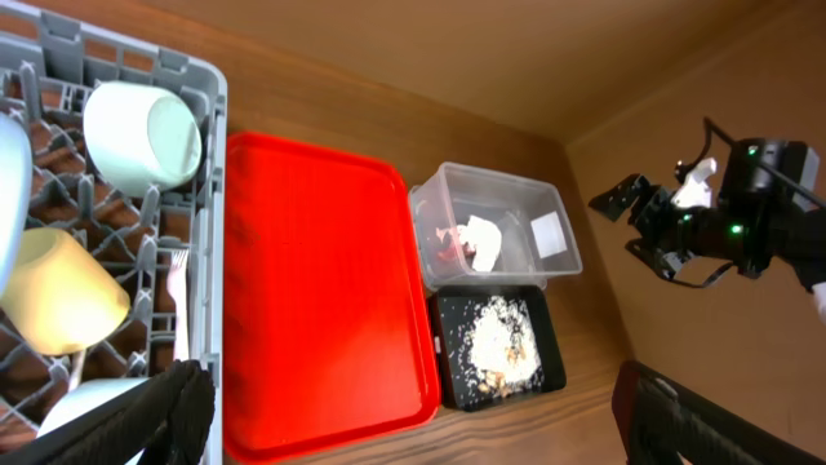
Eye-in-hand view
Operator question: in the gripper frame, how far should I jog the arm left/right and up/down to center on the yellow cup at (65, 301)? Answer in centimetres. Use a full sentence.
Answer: The gripper should go 27.2 cm to the left and 11.8 cm down.
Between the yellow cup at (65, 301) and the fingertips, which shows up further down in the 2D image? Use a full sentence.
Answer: The fingertips are further down in the 2D image.
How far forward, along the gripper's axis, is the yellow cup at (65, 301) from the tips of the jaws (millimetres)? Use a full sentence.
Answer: In the pointing direction, the distance still to close between the jaws and the yellow cup at (65, 301) is 196 mm.
